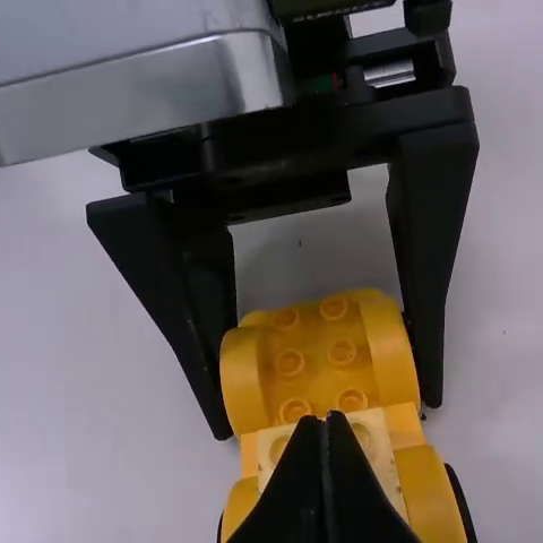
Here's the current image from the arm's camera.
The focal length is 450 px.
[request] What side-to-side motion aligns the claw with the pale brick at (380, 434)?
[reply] Right 1.4 centimeters.
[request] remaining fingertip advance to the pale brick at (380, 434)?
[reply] Approximately 0.8 centimeters.
